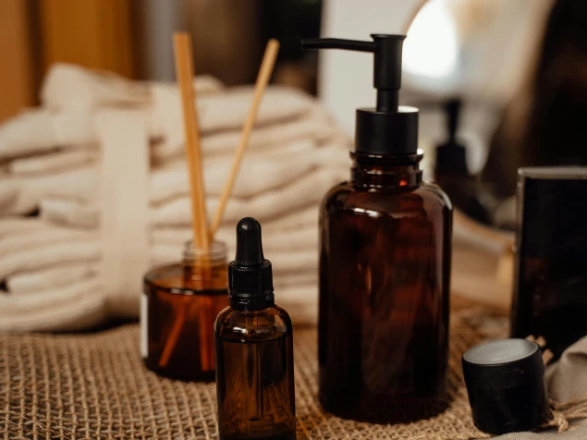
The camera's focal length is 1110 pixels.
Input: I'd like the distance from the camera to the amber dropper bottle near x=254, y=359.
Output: 53 cm.
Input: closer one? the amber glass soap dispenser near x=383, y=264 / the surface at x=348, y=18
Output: The amber glass soap dispenser near x=383, y=264.
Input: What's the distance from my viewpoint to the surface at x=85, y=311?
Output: 67 cm.
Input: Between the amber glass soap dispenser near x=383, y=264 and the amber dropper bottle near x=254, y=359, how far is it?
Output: 8 cm.
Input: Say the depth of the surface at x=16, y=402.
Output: 56 cm.
